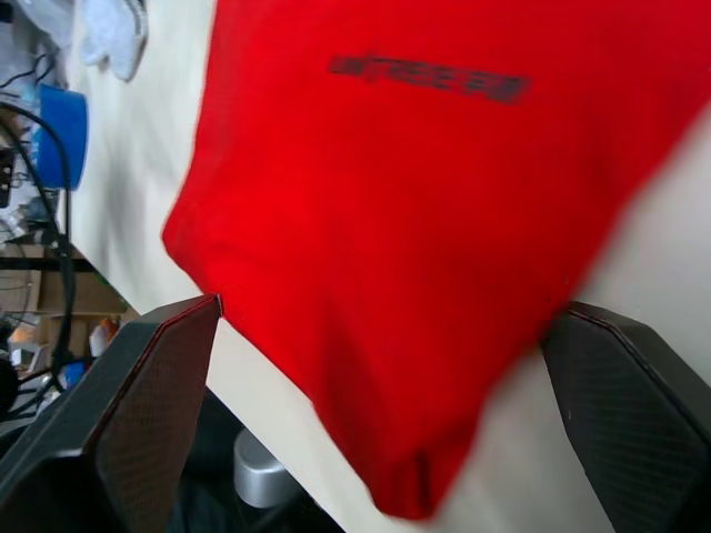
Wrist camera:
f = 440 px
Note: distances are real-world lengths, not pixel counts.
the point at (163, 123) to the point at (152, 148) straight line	29 mm
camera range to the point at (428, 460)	108 mm
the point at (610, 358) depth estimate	72 mm
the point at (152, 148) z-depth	332 mm
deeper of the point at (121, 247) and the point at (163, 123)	The point at (121, 247)
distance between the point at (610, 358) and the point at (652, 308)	20 mm
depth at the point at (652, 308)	84 mm
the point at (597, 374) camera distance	76 mm
